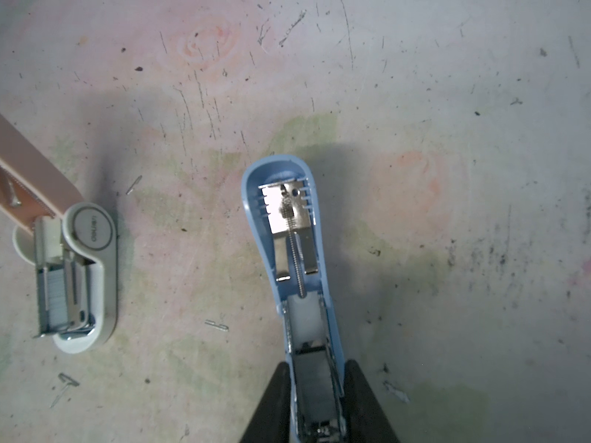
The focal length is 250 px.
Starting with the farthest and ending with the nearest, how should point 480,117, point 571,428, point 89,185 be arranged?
point 89,185, point 480,117, point 571,428

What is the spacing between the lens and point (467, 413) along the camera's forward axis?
0.096m

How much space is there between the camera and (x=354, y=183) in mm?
128

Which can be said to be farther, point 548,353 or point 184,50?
point 184,50

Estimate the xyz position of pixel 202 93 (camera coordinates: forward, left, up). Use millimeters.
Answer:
(157, 55, 71)

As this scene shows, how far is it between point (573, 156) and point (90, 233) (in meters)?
0.239

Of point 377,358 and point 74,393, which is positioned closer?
point 377,358

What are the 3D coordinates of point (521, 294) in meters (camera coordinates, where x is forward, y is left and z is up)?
(0.103, -0.101, -0.030)

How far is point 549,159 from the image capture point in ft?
0.374

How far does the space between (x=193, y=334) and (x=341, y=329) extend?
0.072m

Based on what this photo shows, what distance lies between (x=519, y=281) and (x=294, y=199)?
0.106 m

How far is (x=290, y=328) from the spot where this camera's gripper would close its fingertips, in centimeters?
1.7

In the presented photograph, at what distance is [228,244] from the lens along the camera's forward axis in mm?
132

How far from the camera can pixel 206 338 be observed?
0.403 ft

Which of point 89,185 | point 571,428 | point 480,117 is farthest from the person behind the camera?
point 89,185

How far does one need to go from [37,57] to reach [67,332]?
17.9 centimetres

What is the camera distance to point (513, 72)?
127 millimetres

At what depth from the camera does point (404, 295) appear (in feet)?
0.365

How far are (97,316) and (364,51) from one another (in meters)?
0.193

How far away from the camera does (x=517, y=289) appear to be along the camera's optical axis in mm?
104

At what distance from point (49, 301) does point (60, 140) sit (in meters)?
0.098

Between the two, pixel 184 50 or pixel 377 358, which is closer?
pixel 377 358

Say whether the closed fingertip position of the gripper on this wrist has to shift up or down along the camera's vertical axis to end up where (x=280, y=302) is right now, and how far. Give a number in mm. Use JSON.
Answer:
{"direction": "up", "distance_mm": 23}

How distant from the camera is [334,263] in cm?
12.0

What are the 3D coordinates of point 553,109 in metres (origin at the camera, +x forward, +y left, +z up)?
(0.119, -0.131, 0.054)

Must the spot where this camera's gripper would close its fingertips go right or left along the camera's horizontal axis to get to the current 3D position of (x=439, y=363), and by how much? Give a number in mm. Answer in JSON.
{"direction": "right", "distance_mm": 57}

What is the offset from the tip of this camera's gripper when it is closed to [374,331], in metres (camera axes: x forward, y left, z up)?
(0.018, -0.030, 0.007)
